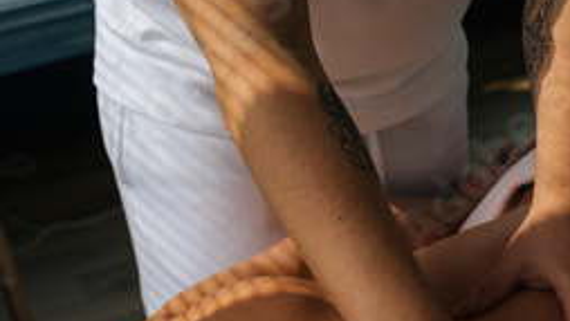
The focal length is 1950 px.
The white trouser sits 6.6 feet from the camera.
